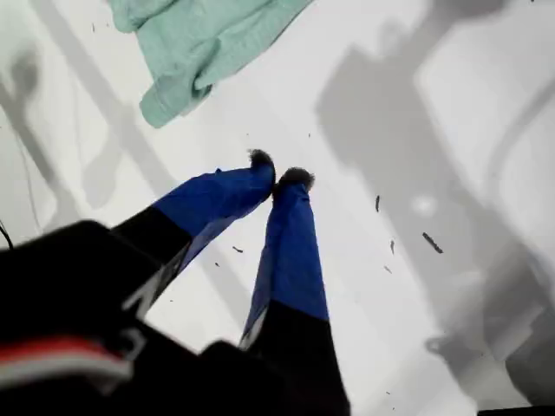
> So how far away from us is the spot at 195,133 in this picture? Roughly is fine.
About 36 cm.
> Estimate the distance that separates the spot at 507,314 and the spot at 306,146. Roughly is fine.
About 17 cm.
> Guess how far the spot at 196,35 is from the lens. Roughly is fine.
About 32 cm.
